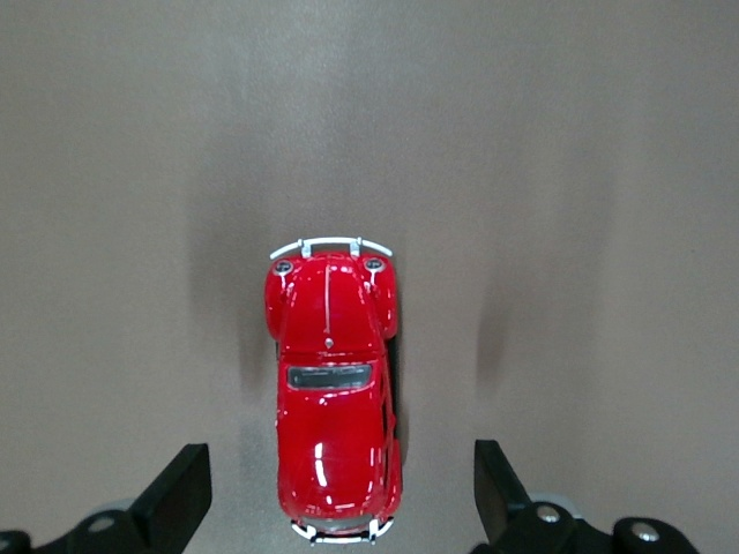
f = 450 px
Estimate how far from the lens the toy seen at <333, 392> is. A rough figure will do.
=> 6 inches
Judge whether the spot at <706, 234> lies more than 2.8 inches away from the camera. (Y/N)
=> Y
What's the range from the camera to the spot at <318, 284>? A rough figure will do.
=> 6 inches
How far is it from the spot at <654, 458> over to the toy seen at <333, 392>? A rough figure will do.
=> 5 inches
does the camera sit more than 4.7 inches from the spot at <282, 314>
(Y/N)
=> Y
